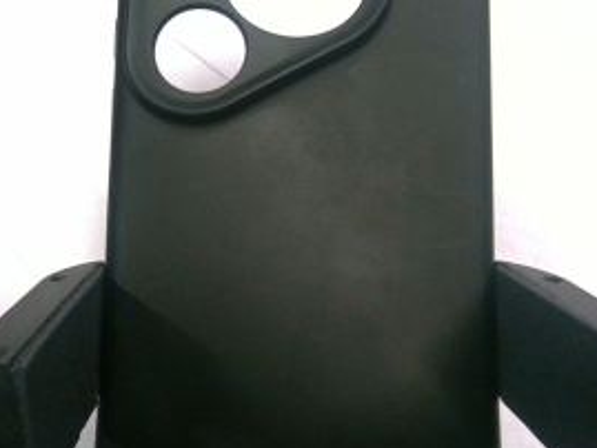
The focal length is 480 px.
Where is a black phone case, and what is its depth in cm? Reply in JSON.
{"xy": [298, 362], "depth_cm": 7.7}
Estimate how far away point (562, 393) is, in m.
0.073
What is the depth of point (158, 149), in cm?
8.0
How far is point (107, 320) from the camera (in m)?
0.080
